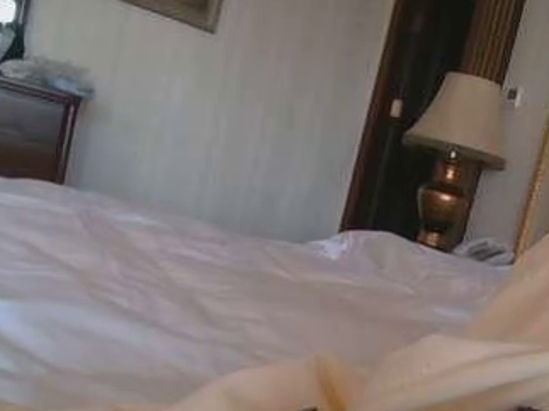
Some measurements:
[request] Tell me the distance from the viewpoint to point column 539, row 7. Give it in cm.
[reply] Roughly 278 cm.
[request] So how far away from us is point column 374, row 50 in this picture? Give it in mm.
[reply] Roughly 4001 mm from the viewpoint.
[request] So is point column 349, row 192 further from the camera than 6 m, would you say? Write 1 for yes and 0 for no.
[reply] 0
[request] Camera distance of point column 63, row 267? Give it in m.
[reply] The camera is 0.74 m from point column 63, row 267.
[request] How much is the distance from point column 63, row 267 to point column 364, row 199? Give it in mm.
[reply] That's roughly 3303 mm.
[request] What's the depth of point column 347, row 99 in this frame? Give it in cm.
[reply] Point column 347, row 99 sits about 399 cm away.
